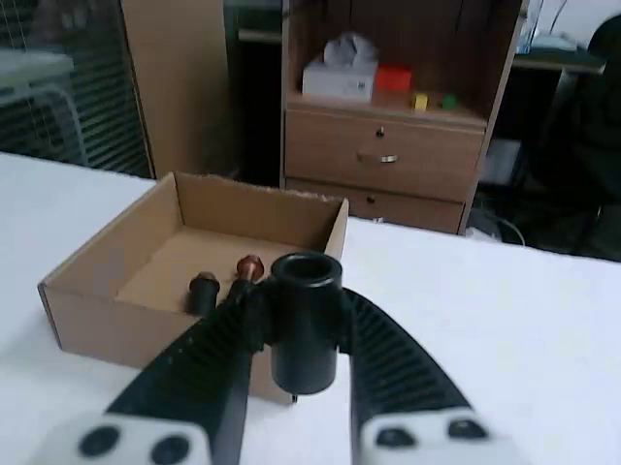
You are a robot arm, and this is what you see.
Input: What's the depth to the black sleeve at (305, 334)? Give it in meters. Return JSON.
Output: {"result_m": 0.120}
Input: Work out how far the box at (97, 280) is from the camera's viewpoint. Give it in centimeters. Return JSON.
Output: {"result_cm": 28.5}
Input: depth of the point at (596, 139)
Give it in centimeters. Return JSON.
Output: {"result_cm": 153.3}
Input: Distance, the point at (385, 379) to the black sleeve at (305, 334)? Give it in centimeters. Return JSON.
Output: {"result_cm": 3.3}
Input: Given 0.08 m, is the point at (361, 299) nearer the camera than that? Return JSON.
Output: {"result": false}
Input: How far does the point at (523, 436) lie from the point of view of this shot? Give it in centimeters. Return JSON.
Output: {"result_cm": 23.8}
